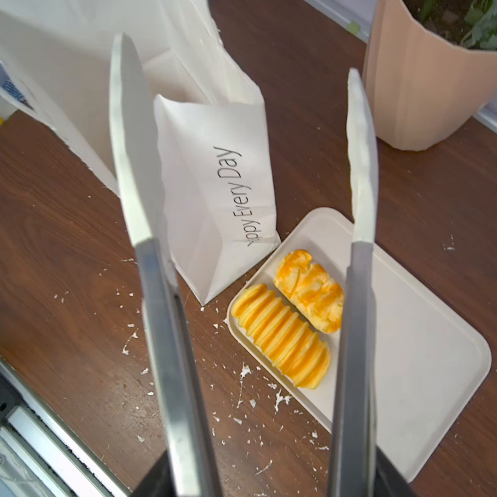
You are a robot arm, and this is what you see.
| Euclidean distance to the tray @ (433, 356) from fingertips | 43 centimetres. |
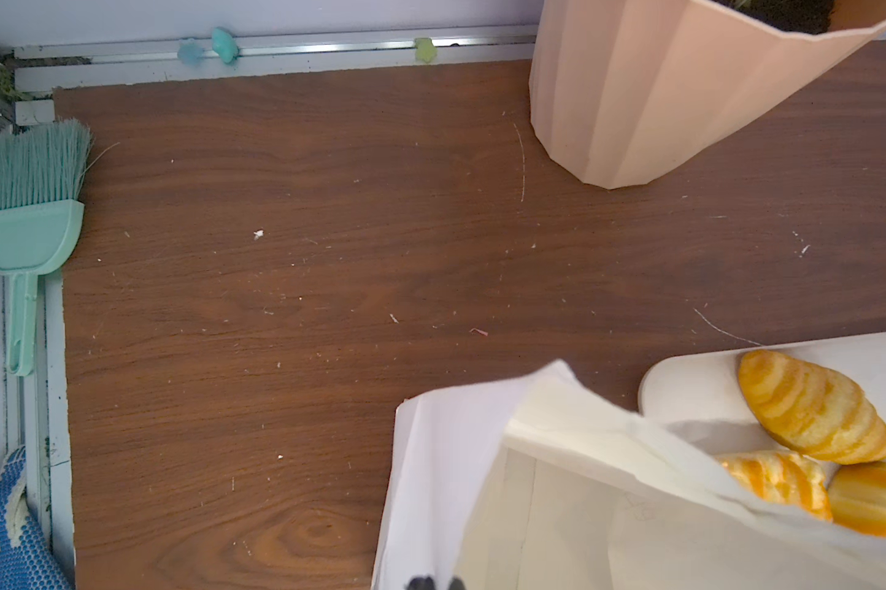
| Euclidean distance to the peach flowerpot @ (656, 70) from fingertips | 27 centimetres. |
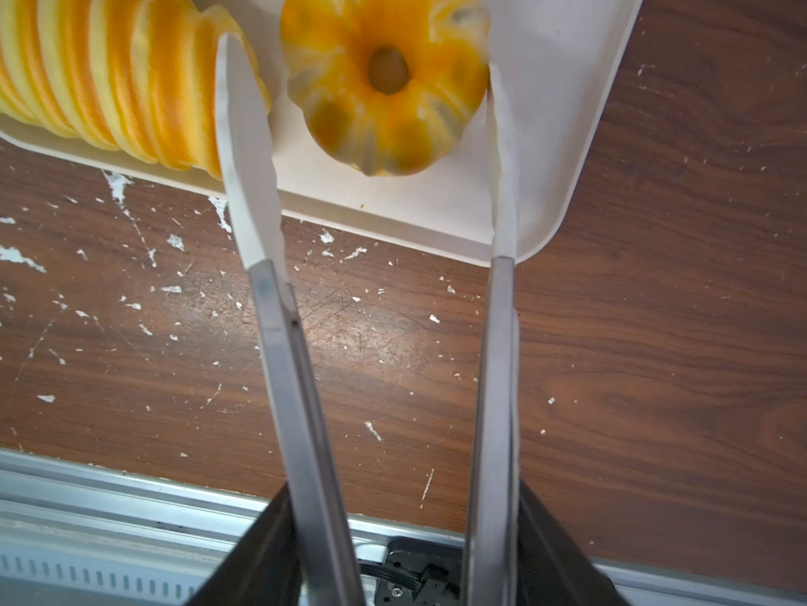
| Euclidean distance to the tray @ (556, 40) from fingertips | 22 centimetres. |
